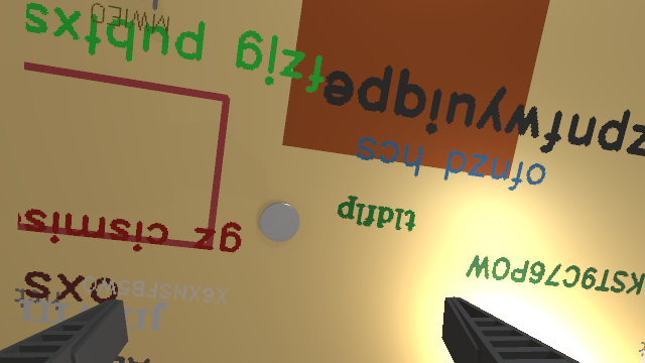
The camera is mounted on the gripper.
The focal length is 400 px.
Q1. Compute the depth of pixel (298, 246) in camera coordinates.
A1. ~215 mm.

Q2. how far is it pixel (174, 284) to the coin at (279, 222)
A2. ~65 mm.

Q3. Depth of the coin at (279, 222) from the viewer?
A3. ~209 mm.

